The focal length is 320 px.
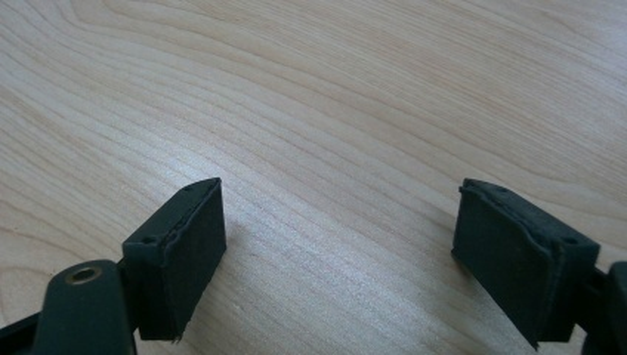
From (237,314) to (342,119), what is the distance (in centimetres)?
8.0

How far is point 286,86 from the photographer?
5.41 inches

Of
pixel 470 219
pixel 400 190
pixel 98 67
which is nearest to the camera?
pixel 470 219

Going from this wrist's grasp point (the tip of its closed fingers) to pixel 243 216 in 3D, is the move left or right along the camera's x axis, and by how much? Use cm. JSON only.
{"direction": "left", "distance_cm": 3.2}

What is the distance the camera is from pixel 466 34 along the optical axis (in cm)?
15.3

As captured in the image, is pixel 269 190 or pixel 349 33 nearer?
pixel 269 190

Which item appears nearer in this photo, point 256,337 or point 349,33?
point 256,337

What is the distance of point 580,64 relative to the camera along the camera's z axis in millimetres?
143

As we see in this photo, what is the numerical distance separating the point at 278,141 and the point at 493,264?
81 millimetres

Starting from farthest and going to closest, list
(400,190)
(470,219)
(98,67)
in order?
1. (98,67)
2. (400,190)
3. (470,219)

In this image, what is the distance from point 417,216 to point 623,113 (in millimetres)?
100

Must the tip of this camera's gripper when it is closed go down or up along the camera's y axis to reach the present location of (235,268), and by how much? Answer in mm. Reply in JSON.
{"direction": "down", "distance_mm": 22}

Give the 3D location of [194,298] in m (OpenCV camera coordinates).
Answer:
(-0.026, 0.027, 0.071)

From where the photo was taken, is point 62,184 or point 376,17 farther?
point 376,17

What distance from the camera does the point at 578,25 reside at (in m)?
0.156

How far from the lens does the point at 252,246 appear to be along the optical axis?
4.11 inches

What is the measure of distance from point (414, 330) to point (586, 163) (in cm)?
9.1

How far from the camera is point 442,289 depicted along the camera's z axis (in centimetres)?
9.7

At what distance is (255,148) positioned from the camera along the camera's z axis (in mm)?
122

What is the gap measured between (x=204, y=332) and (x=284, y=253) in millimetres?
32

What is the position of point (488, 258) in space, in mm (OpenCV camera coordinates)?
(41, 19, 75)

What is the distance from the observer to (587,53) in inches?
5.76

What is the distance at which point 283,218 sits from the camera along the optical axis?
0.357 ft

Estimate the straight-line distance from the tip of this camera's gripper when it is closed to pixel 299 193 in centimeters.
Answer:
1.4

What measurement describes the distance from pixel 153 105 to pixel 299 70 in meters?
0.063

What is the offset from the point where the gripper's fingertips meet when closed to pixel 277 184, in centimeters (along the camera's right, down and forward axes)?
(-2.2, -0.4, 0.3)

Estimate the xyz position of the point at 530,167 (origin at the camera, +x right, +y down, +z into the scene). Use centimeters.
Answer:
(8.0, -0.3, 11.7)
